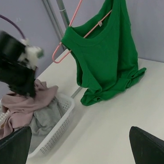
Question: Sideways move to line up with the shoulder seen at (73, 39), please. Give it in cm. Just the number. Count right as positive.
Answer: -1.9

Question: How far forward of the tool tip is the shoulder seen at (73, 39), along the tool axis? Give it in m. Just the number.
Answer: 0.369

